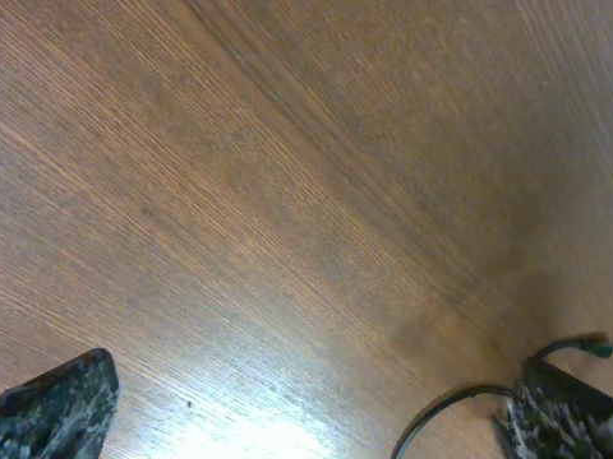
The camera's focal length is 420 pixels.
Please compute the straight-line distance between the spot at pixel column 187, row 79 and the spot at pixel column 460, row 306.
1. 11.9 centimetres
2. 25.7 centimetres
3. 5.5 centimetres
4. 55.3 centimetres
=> 2. 25.7 centimetres
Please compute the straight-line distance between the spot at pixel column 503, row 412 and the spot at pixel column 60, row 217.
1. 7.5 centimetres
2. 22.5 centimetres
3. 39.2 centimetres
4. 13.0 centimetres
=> 3. 39.2 centimetres
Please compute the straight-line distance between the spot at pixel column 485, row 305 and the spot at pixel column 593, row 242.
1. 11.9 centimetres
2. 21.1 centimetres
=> 1. 11.9 centimetres
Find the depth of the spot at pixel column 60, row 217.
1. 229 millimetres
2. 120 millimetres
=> 1. 229 millimetres
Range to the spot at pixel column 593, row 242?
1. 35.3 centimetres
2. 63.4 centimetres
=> 1. 35.3 centimetres
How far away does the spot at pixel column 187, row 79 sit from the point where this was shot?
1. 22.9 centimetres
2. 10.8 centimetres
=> 1. 22.9 centimetres
